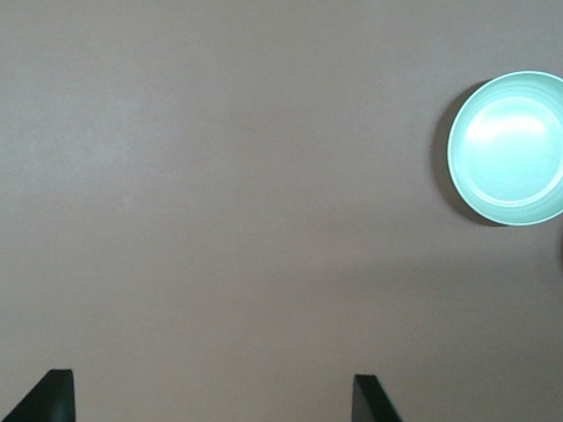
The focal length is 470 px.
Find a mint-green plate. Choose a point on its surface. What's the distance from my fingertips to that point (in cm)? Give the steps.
Where the fingertips would meet: at (214, 397), depth ≈ 16.4 cm
Mint-green plate: at (525, 133), depth ≈ 62.5 cm
Forward = object depth - fingertip depth = 62.5 - 16.4 = 46.1 cm
Right of the fingertips ≈ 38.6 cm
Down from the fingertips ≈ -17.6 cm
Total distance = sqrt(forward^2 + right^2 + down^2) = sqrt(46.1^2 + 38.6^2 + (-17.6)^2) = 62.6 cm
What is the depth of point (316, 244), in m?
0.65
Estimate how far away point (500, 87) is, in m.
0.61
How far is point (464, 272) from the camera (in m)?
0.65
